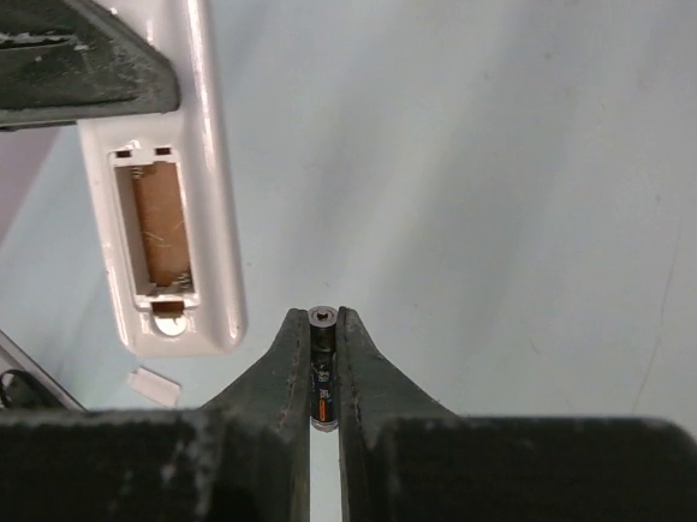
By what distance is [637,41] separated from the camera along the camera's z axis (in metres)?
0.380

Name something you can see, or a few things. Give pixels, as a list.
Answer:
- tiny dark cylindrical battery (323,373)

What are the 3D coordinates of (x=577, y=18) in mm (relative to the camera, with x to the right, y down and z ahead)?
(176, -187, 402)

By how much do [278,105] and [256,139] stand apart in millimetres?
40

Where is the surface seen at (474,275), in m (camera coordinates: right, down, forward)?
(0.092, 0.011, 0.384)

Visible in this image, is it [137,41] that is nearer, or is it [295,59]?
[137,41]

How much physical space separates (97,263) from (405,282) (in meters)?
0.345

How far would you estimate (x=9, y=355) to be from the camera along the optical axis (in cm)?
56.3

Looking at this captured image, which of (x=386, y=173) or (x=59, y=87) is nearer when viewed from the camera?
(x=59, y=87)

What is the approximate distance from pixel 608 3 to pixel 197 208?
380 millimetres

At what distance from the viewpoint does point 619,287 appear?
13.55 inches

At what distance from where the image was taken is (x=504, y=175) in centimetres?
39.4

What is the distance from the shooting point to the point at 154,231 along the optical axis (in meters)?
0.173

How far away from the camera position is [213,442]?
33mm

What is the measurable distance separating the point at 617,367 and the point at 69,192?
0.585 metres

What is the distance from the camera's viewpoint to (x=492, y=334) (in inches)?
14.48

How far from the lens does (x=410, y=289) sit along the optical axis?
400mm

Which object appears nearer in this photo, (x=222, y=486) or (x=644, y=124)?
(x=222, y=486)
